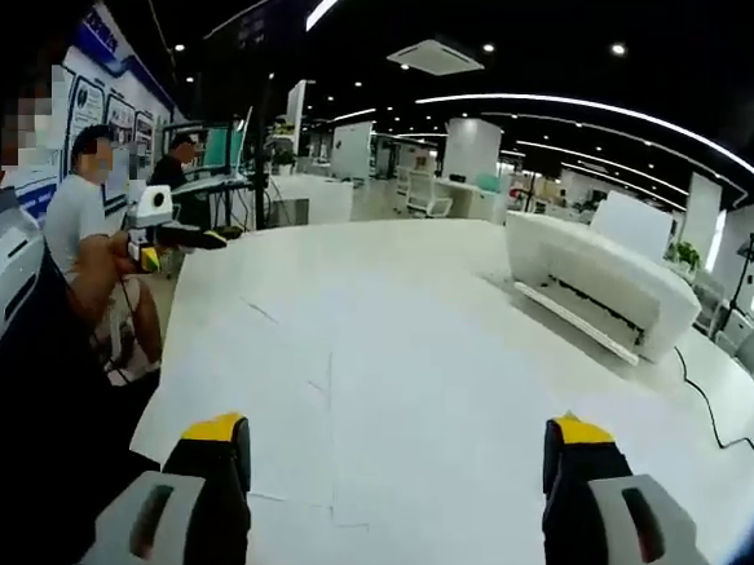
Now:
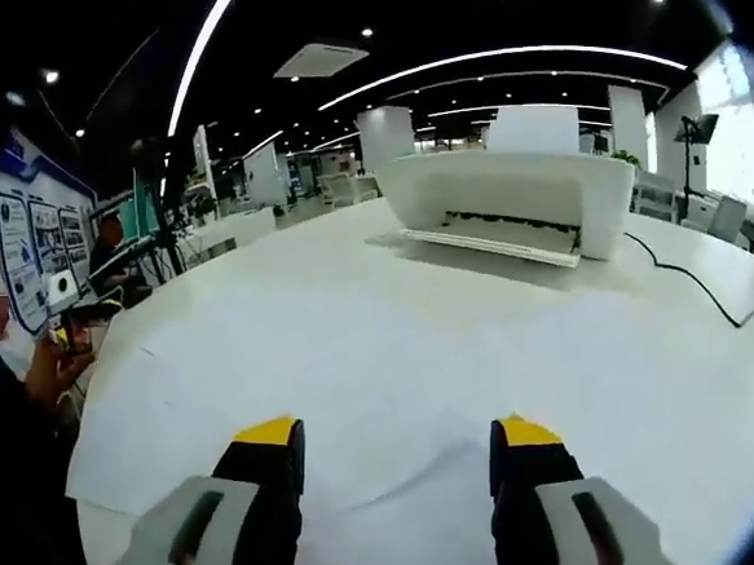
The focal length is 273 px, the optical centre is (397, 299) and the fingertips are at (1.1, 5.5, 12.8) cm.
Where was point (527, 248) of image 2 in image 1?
[603, 336]
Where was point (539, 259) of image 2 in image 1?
[611, 348]
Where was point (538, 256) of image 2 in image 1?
[611, 346]
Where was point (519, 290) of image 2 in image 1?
[594, 368]
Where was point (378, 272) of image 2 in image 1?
[484, 309]
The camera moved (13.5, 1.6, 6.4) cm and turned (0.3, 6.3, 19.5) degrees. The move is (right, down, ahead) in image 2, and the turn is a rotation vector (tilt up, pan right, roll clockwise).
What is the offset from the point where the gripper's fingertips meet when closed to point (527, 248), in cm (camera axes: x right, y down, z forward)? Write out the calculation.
Match in image 1: (603, 336)
Lens distortion: too large to triangulate
Depth by eye ≈ 29.4 cm
Right of the camera ≈ 15.4 cm
Down from the camera ≈ -6.0 cm
Offset = (right, down, depth) - fingertips = (15.4, -6.0, 29.4) - (1.1, 5.5, 12.8) = (14.3, -11.5, 16.6) cm
Between the fingers? no
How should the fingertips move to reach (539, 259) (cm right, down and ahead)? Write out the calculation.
Match in image 1: (611, 348)
Lens distortion: too large to triangulate
Depth by eye ≈ 28.1 cm
Right of the camera ≈ 16.4 cm
Down from the camera ≈ -4.6 cm
Offset = (right, down, depth) - fingertips = (16.4, -4.6, 28.1) - (1.1, 5.5, 12.8) = (15.3, -10.1, 15.3) cm
Between the fingers? no
